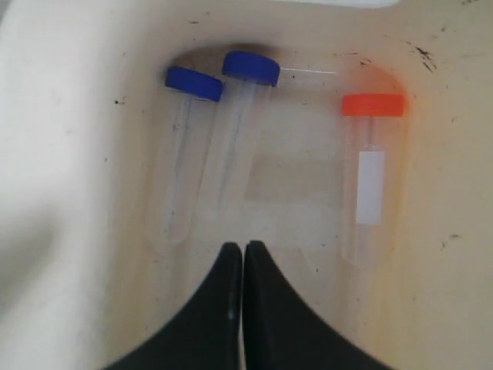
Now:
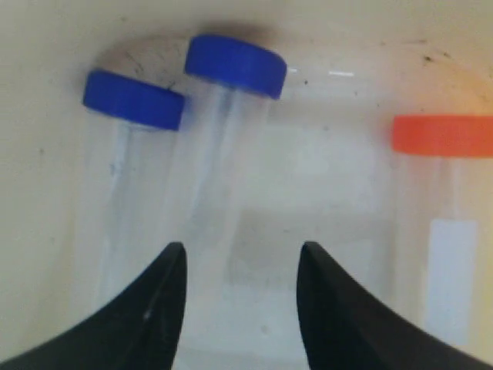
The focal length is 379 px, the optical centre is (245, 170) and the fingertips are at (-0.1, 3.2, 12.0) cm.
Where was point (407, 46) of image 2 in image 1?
[348, 56]
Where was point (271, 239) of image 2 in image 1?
[271, 171]
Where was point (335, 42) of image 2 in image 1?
[309, 52]
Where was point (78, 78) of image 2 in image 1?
[163, 70]
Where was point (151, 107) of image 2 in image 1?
[205, 86]
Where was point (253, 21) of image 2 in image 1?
[262, 42]
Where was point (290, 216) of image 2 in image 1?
[283, 157]
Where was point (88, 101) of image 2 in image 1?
[168, 84]
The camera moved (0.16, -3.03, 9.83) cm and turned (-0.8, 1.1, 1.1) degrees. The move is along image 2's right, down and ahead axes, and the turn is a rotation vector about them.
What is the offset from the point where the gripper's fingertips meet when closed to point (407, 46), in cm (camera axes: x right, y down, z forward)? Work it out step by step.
Same point in image 1: (348, 56)
Lens distortion: small
Without the rotation = (348, 56) rotated by (0.8, -1.1, -1.1) degrees = (338, 49)
Parallax in x = 338 - 407 = -69 px
Pixels from centre = 338 - 245 = 93 px
Depth = (focal length · move right - pixels from centre · move ahead) / parallax = (379 · 0.16 - 93 · 9.83) / (-69) = (60.64 - 914.19) / (-69) = -853.55 / (-69) = 12.4 cm
Right of the camera = (x - centre x) · depth / focal length = (407 - 245) · 12.4 / 379 = 5.3 cm
Down from the camera = (y - centre y) · depth / focal length = (46 - 170) · 12.4 / 379 = -4.1 cm
Offset = (right, down, depth) - fingertips = (5.3, -4.1, 12.4) - (-0.1, 3.2, 12.0) = (5.4, -7.3, 0.4) cm
Between the fingers? no
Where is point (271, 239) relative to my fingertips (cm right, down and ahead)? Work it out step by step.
Same point in image 1: (271, 171)
Lens distortion: small
Without the rotation = (271, 171) rotated by (0.8, -1.1, -1.1) degrees = (264, 165)
Parallax in y = 165 - 239 = -74 px
Pixels from centre = 165 - 170 = -5 px
Depth = (focal length · move down - pixels from centre · move ahead) / parallax = (379 · (-3.03) - (-5) · 9.83) / (-74) = (-1148.37 - (-49.15)) / (-74) = -1099.22 / (-74) = 14.9 cm
Right of the camera = (x - centre x) · depth / focal length = (271 - 245) · 14.9 / 379 = 1.0 cm
Down from the camera = (y - centre y) · depth / focal length = (239 - 170) · 14.9 / 379 = 2.7 cm
Offset = (right, down, depth) - fingertips = (1.0, 2.7, 14.9) - (-0.1, 3.2, 12.0) = (1.1, -0.5, 2.9) cm
Between the fingers? no
